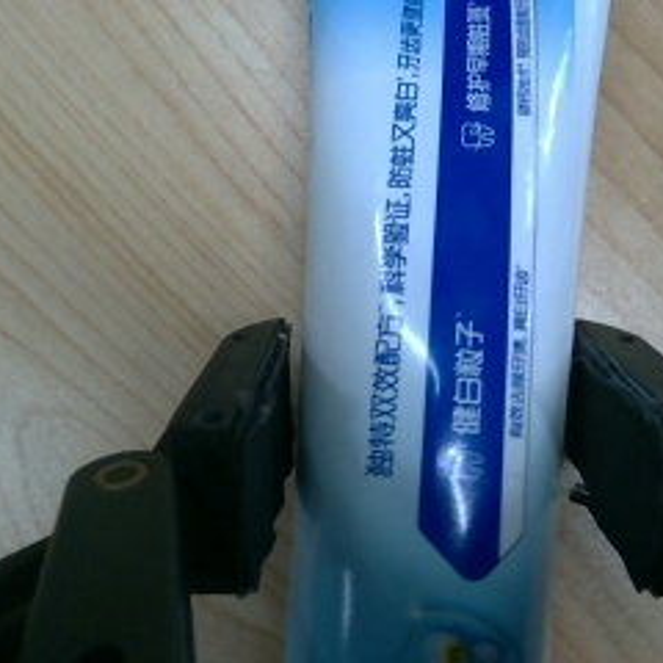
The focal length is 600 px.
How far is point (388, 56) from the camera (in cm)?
7.9
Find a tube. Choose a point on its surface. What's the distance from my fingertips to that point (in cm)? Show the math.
Where the fingertips would meet: at (421, 365), depth ~ 11.2 cm
Tube: at (459, 78), depth ~ 8.1 cm
Ahead = object depth - fingertip depth = 8.1 - 11.2 = -3.1 cm
Right of the fingertips ~ 0.3 cm
Down from the fingertips ~ -4.1 cm
Distance = sqrt(ahead**2 + right**2 + down**2) = sqrt((-3.1)**2 + 0.3**2 + (-4.1)**2) = 5.1 cm
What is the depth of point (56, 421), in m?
0.112
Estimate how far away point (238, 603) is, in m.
0.103
